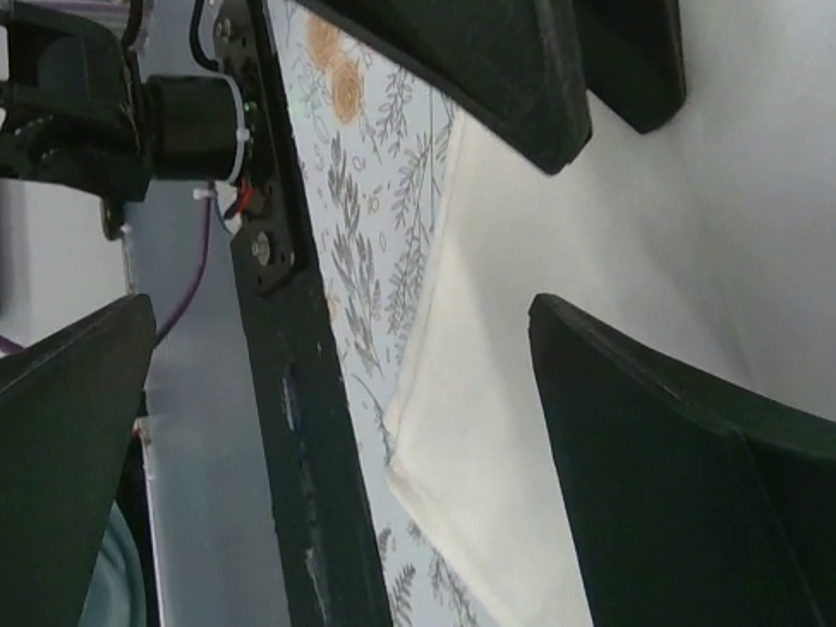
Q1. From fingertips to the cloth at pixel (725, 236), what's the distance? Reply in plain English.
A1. The separation between the fingertips and the cloth at pixel (725, 236) measures 86 millimeters.

